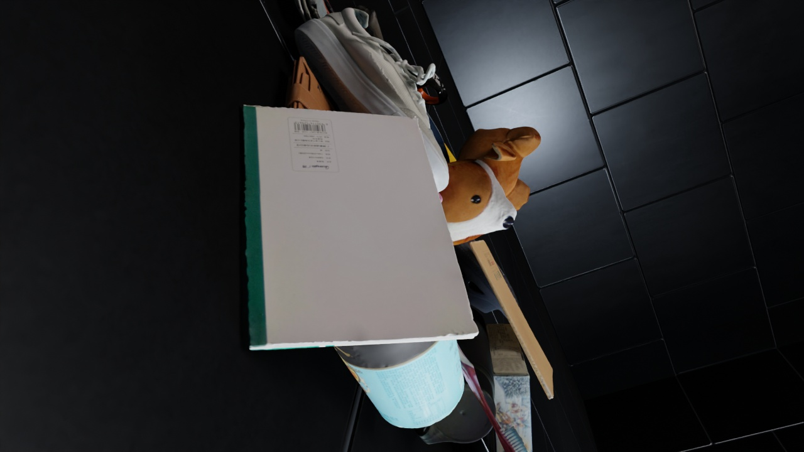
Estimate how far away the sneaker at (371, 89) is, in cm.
60.7
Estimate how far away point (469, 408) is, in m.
0.603
